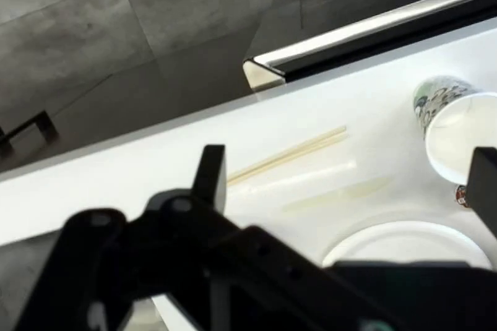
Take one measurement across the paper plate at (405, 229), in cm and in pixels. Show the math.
Actual size ≈ 16.2 cm
Edges: (339, 242), (478, 245)
Size in the image = sqrt((478 - 339)^2 + (245 - 242)^2) = 139 px
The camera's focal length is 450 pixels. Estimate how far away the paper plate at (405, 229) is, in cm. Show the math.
Distance from the camera = focal length * actual size / size in the image = 450 * 16.2 / 139 = 52.4 cm
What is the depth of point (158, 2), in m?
1.311
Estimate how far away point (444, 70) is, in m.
0.487
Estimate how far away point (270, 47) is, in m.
0.577
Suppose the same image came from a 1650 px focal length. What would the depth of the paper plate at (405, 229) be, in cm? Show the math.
Distance from the camera = focal length * actual size / size in the image = 1650 * 16.2 / 139 = 192.3 cm
